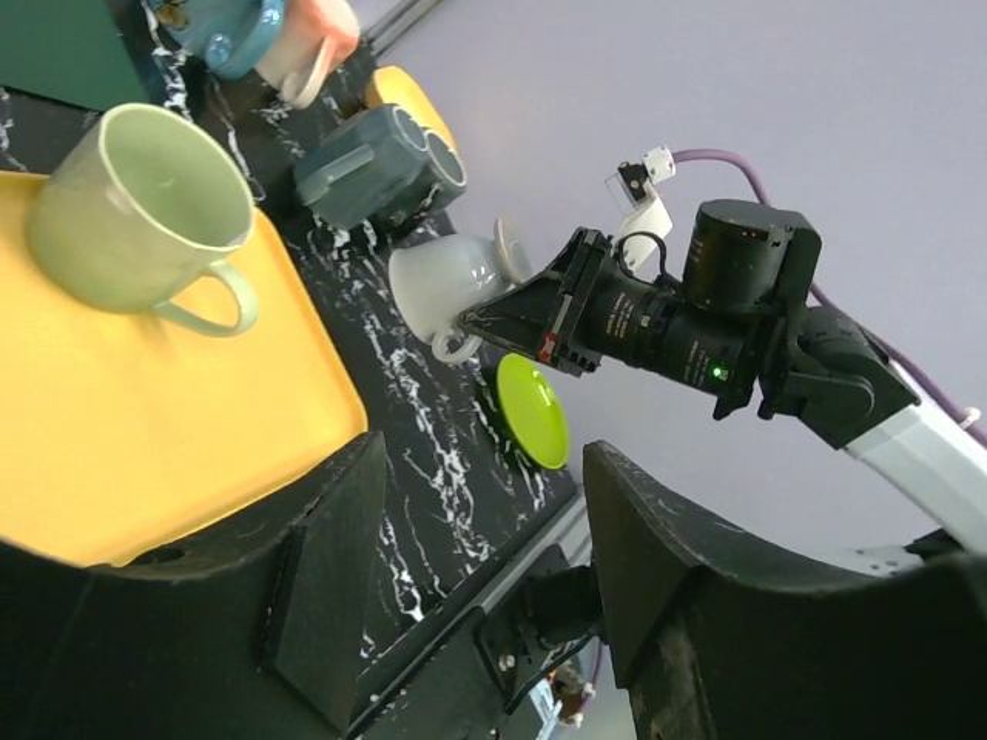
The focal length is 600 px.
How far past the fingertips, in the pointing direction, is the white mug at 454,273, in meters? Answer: 0.281
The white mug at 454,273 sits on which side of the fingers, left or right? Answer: left
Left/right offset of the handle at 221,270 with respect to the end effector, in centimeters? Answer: left: 15.2
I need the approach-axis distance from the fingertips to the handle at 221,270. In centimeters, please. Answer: 17.7
